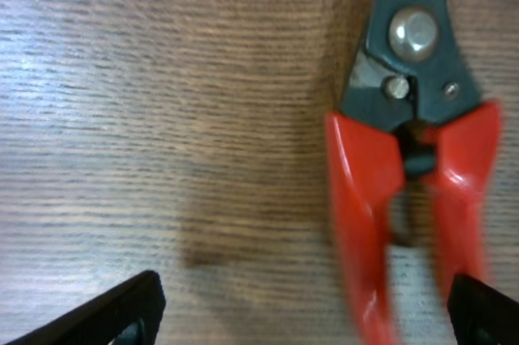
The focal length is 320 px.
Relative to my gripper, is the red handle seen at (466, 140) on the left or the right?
Right

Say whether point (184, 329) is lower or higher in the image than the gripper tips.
Lower

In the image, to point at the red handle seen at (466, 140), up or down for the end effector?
Up

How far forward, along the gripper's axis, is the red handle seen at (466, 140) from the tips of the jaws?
1.1 centimetres

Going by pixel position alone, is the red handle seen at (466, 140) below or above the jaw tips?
Above

